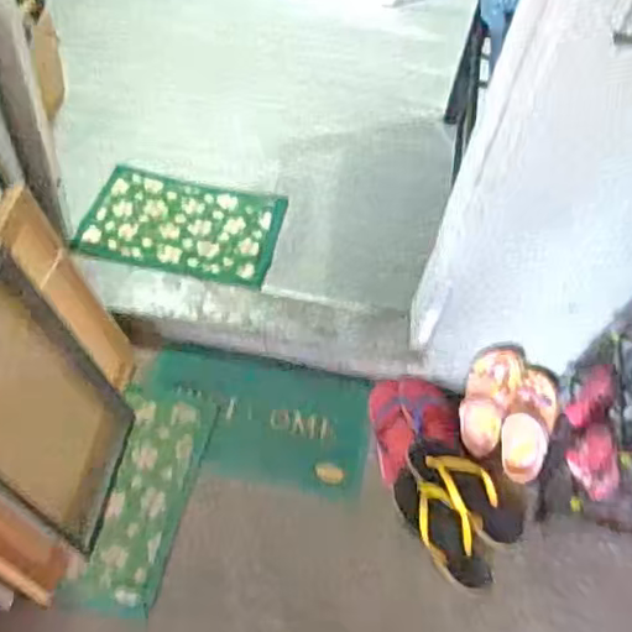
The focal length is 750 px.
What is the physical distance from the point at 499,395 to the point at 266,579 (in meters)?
0.632

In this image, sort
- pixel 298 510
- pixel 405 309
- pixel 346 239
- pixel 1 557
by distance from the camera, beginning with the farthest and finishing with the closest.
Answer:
pixel 346 239 → pixel 405 309 → pixel 298 510 → pixel 1 557

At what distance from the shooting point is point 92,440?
154.9 centimetres

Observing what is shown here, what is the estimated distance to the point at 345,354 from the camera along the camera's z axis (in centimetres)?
180.5

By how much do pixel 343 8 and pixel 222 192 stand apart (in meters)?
1.012

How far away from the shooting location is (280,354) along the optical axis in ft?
5.900

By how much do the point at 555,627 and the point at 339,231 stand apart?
43.57 inches

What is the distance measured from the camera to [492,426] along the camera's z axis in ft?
5.393

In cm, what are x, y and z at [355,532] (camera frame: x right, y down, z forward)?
(8.3, 45.7, 154.3)

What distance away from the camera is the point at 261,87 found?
287.1cm

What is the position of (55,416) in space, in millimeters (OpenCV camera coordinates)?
(-546, 209, 1503)

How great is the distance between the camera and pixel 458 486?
1.597 meters

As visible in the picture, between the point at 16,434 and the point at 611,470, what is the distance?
1.156 meters

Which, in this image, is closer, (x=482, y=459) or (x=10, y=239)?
(x=10, y=239)

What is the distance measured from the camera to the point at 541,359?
1.670 metres

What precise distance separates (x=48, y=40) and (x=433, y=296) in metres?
1.368

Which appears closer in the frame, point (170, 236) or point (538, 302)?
point (538, 302)

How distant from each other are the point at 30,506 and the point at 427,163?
150.6 centimetres

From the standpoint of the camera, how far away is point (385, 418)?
170.9cm

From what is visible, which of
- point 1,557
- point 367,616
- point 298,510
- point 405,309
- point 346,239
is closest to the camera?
point 1,557

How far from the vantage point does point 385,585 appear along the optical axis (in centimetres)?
146.9

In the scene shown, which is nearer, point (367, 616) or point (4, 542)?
point (4, 542)

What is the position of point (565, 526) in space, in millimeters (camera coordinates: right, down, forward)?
(528, 450, 1603)
